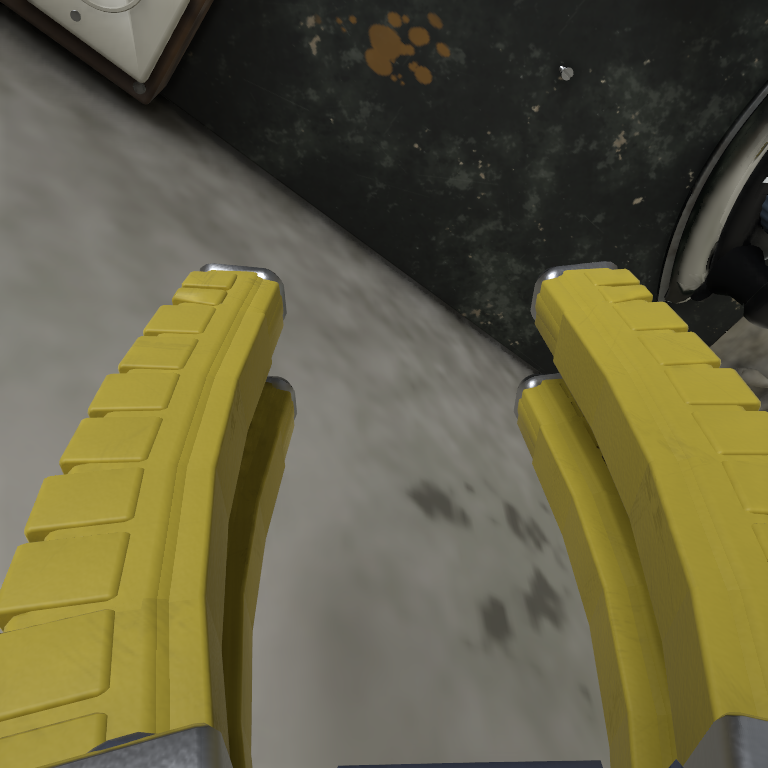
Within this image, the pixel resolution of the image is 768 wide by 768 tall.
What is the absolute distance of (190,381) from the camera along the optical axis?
0.330 feet

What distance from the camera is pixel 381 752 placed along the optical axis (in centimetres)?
20.2

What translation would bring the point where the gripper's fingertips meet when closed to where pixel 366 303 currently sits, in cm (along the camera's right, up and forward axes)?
(-1.8, 4.8, 26.6)

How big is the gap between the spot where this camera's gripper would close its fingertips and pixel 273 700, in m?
0.12

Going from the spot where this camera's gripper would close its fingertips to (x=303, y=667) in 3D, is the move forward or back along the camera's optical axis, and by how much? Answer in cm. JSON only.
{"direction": "forward", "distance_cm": 5.6}

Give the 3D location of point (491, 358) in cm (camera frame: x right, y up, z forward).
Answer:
(8.9, 2.1, 50.5)

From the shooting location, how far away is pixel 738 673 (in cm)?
6.3

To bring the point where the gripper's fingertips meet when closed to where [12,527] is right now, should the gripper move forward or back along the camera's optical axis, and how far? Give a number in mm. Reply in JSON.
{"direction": "forward", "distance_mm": 23}

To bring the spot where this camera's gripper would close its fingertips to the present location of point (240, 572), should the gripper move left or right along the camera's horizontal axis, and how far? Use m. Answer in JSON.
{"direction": "left", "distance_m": 0.031}

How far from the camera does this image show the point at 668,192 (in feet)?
1.47

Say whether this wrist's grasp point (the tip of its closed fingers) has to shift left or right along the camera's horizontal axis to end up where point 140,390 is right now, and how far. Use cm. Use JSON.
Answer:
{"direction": "left", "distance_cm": 4.5}

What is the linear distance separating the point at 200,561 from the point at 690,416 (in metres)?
0.07

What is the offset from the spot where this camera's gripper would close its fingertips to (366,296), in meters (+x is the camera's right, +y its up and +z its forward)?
(-0.018, 0.054, 0.273)

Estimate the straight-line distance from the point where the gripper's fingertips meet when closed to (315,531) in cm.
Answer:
12.4

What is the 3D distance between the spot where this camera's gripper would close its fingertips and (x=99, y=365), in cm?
13.7

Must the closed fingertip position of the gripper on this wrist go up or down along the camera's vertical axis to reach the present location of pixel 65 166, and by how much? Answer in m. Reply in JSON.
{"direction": "up", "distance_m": 0.097}

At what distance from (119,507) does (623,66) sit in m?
0.43

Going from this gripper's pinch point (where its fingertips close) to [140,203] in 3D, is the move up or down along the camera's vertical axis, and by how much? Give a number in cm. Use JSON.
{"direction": "up", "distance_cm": 8.6}

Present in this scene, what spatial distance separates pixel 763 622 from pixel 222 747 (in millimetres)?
57

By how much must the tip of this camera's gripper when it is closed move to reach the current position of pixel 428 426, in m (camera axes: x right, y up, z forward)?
(0.021, -0.032, 0.216)
